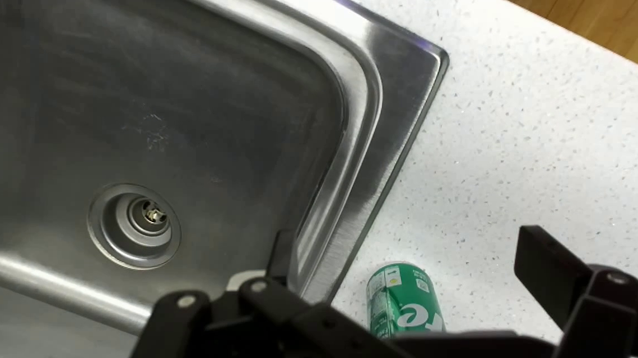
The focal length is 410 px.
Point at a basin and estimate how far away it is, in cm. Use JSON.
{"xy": [195, 125], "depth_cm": 43.6}
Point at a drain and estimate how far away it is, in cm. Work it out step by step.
Pixel: (133, 224)
Edge pixels: (100, 193), (167, 260)
Size in pixels = sqrt((167 - 100)^2 + (260 - 193)^2) = 95 px
Physical size ≈ 11.0 cm
Distance from the camera = focal length * physical size / size in pixels = 410 * 11.0 / 95 = 47.5 cm
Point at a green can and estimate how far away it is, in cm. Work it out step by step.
Pixel: (406, 281)
Edge pixels: (367, 303), (435, 294)
Size in pixels = sqrt((435 - 367)^2 + (303 - 294)^2) = 69 px
Physical size ≈ 5.6 cm
Distance from the camera = focal length * physical size / size in pixels = 410 * 5.6 / 69 = 33.3 cm
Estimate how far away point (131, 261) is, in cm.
51.3
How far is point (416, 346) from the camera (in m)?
0.10
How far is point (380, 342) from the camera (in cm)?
8.7
